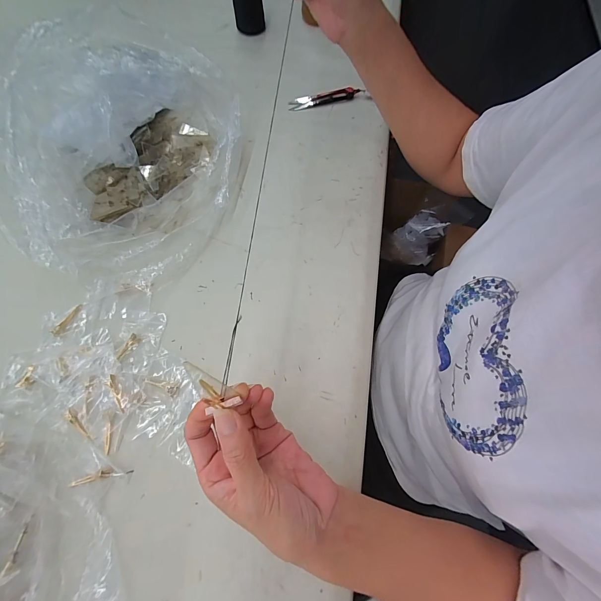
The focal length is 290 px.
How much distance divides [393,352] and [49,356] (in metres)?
0.414

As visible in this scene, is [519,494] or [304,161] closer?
[519,494]

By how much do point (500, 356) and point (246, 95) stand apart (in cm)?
52.3

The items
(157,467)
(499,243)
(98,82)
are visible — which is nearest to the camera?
(499,243)

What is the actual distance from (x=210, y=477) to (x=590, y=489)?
0.752ft

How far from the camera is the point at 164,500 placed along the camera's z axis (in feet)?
0.914

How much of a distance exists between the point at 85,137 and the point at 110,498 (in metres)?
0.424

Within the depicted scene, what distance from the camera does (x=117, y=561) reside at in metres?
0.257

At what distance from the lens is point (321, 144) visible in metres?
0.432

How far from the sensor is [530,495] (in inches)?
7.29

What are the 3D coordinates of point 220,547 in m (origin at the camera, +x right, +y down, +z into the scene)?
(-0.073, 0.227, 0.262)

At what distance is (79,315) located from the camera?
33.9cm

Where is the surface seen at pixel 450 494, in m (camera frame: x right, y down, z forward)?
(0.189, 0.244, 0.360)

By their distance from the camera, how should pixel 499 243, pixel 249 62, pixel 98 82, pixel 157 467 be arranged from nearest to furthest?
pixel 499 243 < pixel 157 467 < pixel 98 82 < pixel 249 62

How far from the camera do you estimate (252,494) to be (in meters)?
0.178

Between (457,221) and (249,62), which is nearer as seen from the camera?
(249,62)

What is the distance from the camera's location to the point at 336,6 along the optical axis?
276 millimetres

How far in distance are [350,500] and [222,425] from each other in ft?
0.413

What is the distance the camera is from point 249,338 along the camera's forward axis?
331mm

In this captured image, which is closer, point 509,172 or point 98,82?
point 509,172

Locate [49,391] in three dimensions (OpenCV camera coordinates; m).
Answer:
(-0.273, 0.099, 0.310)

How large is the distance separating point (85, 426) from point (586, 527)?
401mm

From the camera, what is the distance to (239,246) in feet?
1.218
